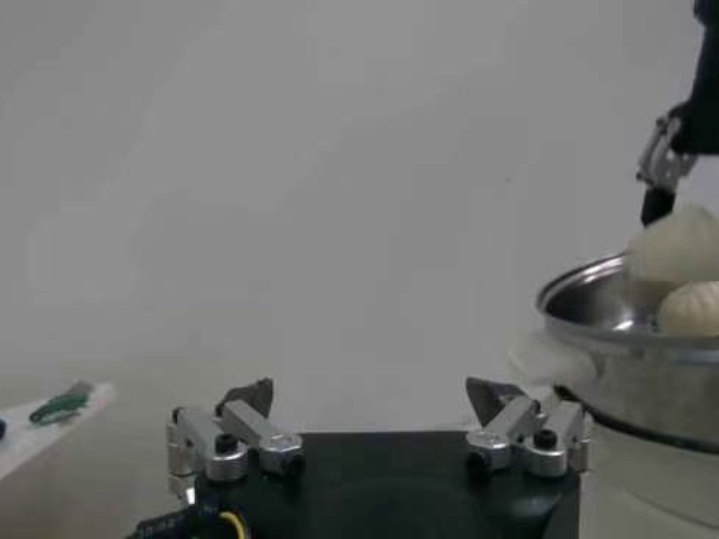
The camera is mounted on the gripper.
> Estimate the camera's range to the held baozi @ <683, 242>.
0.346 m
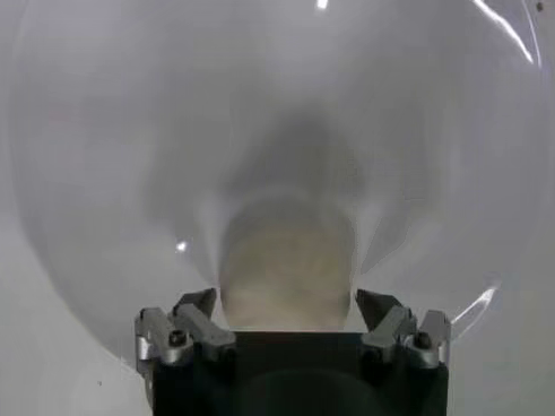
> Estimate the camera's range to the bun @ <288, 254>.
0.242 m
